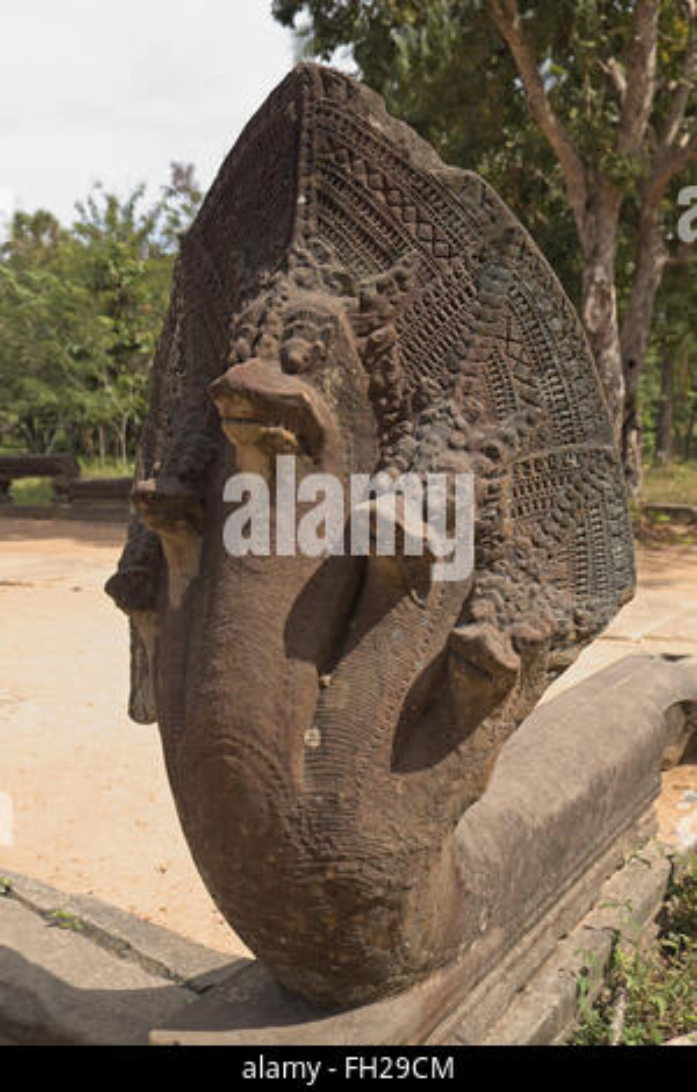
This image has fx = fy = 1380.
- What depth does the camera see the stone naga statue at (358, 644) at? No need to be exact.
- 82 in.
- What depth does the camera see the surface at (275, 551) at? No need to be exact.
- 82 in.
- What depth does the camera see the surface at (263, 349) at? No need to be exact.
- 82 in.
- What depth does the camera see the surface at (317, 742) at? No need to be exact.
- 81 in.
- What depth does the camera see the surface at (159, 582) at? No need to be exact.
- 92 in.
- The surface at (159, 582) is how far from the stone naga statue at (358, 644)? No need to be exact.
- 16 in.
